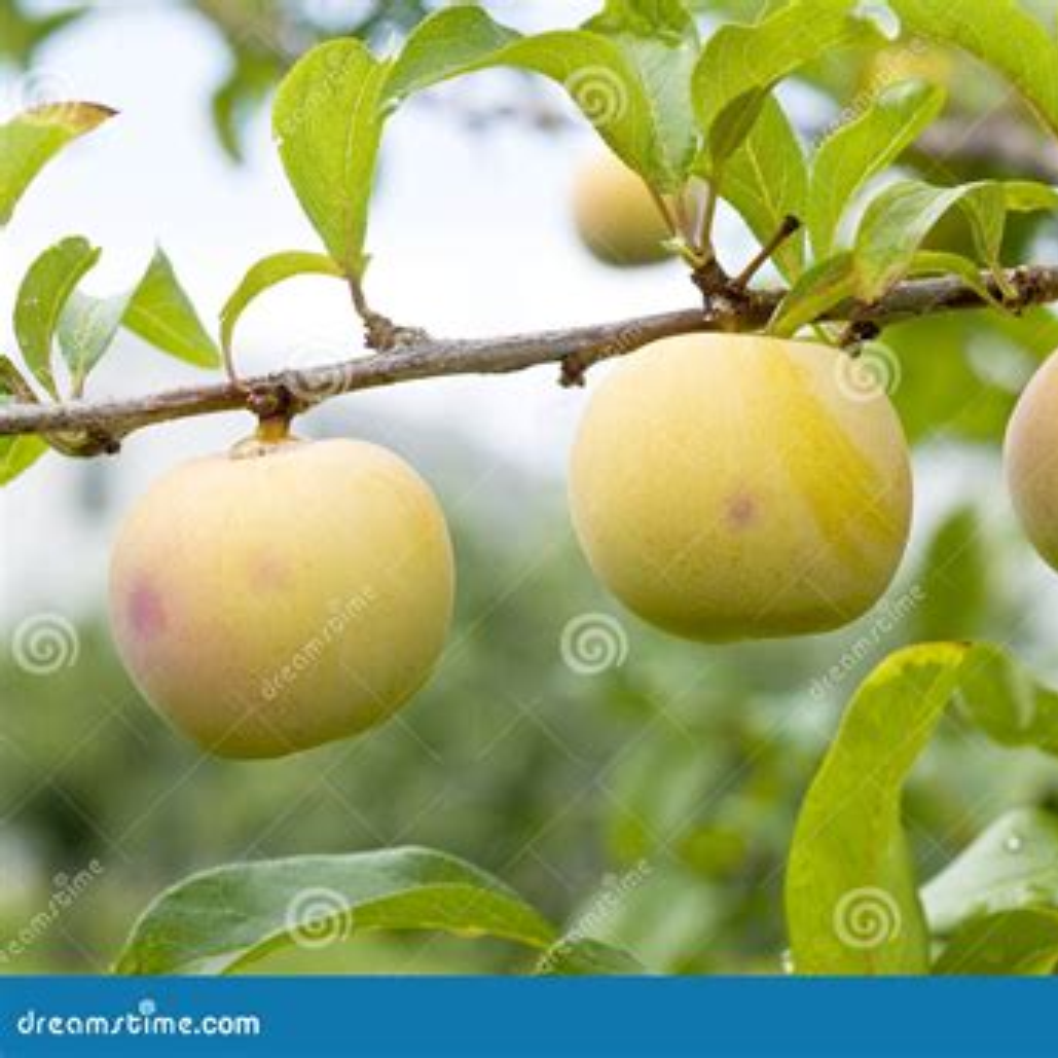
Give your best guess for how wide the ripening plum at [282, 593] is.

4.6 cm

